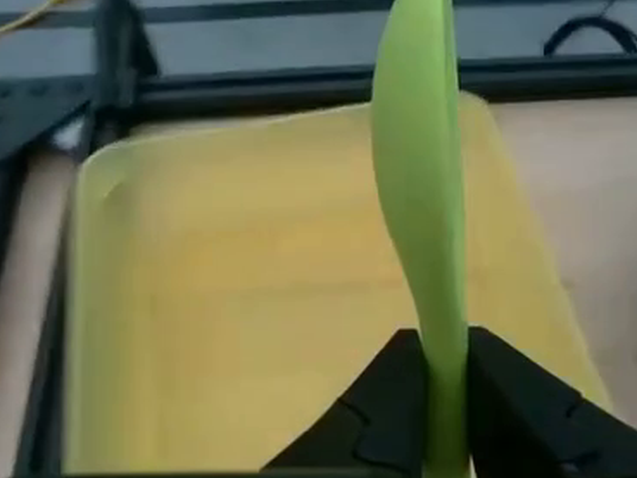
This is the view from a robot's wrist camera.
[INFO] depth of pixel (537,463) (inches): 2.4
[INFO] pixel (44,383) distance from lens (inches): 10.0
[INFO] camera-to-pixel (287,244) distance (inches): 11.4
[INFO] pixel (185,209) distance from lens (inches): 11.6
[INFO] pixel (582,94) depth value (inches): 12.9
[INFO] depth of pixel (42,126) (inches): 12.4
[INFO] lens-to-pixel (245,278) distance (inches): 11.1
